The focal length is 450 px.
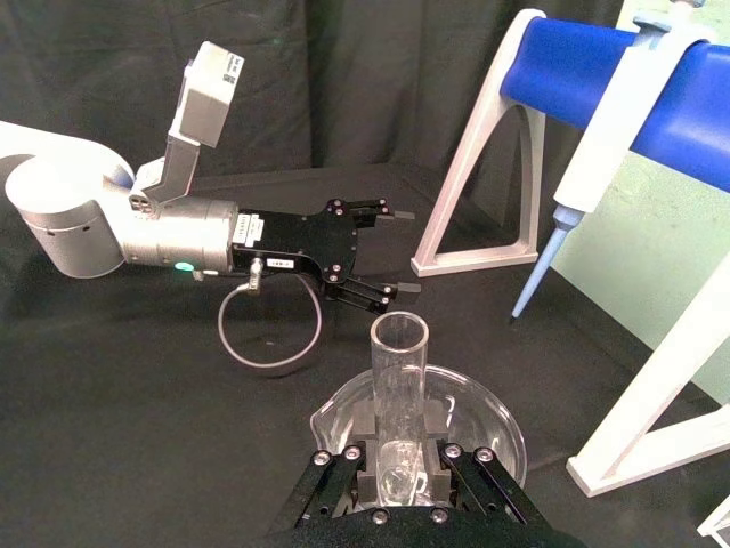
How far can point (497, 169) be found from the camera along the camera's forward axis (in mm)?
839

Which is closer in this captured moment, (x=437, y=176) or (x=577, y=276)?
(x=437, y=176)

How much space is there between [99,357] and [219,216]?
0.578 ft

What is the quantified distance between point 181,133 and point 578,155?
0.823 ft

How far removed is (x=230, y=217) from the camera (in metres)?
0.342

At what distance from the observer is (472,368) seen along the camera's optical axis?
41.6cm

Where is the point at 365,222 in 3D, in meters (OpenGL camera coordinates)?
(0.001, 0.046, -0.395)

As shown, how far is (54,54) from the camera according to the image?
1.932 ft

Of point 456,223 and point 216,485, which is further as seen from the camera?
point 456,223

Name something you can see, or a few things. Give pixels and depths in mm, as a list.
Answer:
- black curtain [297, 80]: 680 mm

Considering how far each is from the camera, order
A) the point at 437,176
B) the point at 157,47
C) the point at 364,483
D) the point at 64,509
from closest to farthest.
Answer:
the point at 364,483 < the point at 64,509 < the point at 157,47 < the point at 437,176

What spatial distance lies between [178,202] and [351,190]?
0.410 m

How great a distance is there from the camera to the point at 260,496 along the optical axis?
11.72 inches

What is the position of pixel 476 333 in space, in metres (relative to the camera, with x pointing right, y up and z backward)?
(0.113, -0.060, -0.454)

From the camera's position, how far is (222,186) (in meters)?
0.701

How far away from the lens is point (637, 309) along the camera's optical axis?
781mm

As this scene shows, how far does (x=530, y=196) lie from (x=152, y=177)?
399 mm

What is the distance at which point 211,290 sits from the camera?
1.566 feet
